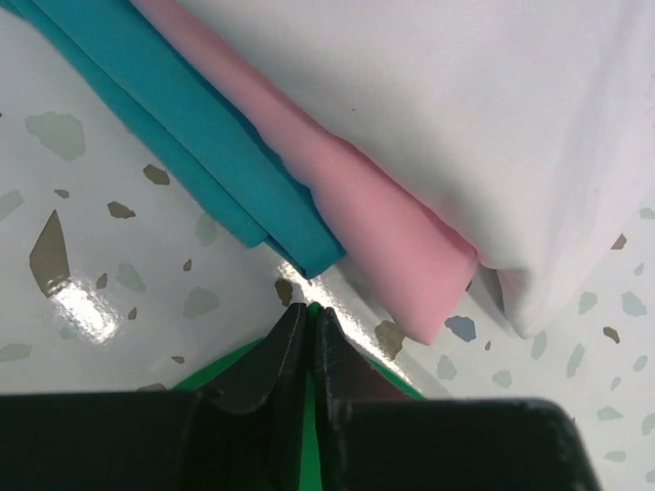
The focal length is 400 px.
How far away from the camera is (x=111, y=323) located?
0.16 m

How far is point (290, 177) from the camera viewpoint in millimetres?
154

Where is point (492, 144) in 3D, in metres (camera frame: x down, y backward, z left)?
(-0.032, -0.122, -0.049)

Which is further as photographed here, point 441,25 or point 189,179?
point 189,179

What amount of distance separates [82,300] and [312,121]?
0.378ft

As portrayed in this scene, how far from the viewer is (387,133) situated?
0.11 metres

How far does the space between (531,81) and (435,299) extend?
0.271 ft

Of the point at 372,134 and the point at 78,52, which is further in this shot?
the point at 78,52

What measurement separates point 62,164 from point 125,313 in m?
0.06

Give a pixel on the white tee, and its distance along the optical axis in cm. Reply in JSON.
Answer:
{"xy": [461, 113], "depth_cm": 11.6}

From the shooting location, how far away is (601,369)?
0.730 feet

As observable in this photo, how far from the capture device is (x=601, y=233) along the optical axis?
0.602ft

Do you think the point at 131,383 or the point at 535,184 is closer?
the point at 535,184

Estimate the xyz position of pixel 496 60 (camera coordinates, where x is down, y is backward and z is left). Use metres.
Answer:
(-0.058, -0.122, -0.050)

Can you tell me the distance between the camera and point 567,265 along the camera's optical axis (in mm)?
180

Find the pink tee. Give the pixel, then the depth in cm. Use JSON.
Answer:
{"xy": [379, 215], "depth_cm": 14.0}

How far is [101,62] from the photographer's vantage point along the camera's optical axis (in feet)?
0.44

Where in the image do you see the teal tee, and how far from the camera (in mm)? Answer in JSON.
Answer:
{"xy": [194, 153], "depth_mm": 142}

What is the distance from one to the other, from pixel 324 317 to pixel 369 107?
0.07 meters

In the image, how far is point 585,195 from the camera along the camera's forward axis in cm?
16.5
